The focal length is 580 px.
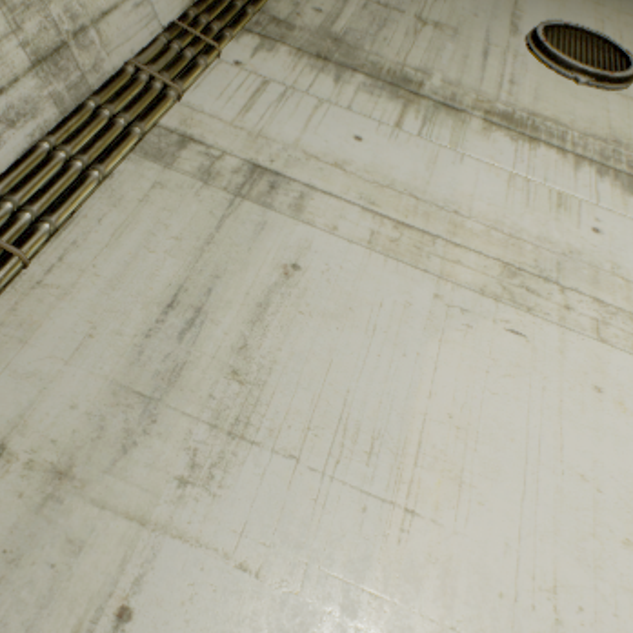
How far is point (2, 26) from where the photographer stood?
243 cm

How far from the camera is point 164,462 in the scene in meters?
1.80

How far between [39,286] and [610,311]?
8.43 ft

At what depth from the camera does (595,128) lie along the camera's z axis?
4224mm

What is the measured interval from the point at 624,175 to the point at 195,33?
2.70 metres

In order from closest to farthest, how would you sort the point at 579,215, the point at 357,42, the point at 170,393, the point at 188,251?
the point at 170,393, the point at 188,251, the point at 579,215, the point at 357,42

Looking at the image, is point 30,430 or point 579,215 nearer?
point 30,430

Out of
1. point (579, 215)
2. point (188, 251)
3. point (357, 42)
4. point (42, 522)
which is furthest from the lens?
point (357, 42)

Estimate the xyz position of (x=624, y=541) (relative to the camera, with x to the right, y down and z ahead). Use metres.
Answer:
(1.06, 0.80, 2.15)

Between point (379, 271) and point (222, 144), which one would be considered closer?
point (379, 271)

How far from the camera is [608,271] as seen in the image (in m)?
3.19

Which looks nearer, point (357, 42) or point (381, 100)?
point (381, 100)

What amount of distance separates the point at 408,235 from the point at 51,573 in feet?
7.07

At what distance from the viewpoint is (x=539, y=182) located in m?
3.58

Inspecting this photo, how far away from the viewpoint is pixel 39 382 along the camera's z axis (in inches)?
72.7

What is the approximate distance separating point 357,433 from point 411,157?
6.10 feet

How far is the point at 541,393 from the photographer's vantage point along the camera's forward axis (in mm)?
2500

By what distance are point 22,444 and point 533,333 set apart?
2.15 metres

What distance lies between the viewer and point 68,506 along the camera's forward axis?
1616mm

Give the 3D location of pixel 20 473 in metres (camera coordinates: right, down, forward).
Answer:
(-0.90, 0.48, 1.63)

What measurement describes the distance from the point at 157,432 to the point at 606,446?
68.4 inches

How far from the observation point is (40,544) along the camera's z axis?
60.0 inches

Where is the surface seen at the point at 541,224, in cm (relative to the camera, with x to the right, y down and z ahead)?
(114, -46, 331)
